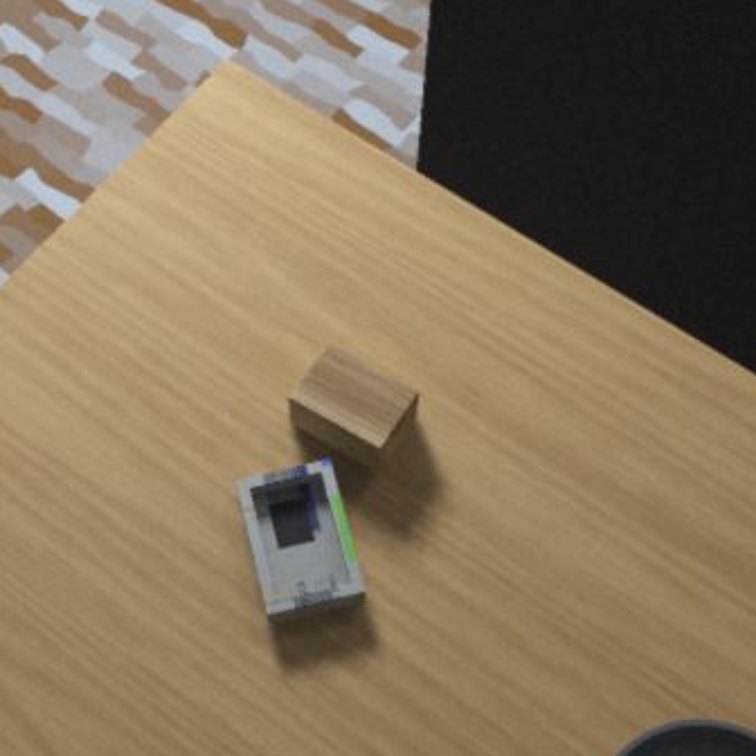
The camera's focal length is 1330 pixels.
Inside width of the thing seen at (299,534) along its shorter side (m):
0.041
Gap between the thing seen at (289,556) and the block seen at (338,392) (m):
0.014
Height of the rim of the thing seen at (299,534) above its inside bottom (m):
0.011
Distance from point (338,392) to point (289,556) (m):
0.095
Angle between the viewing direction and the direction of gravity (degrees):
28
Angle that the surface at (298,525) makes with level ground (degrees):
0
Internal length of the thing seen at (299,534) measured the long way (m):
0.067
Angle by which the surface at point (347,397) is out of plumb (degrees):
90
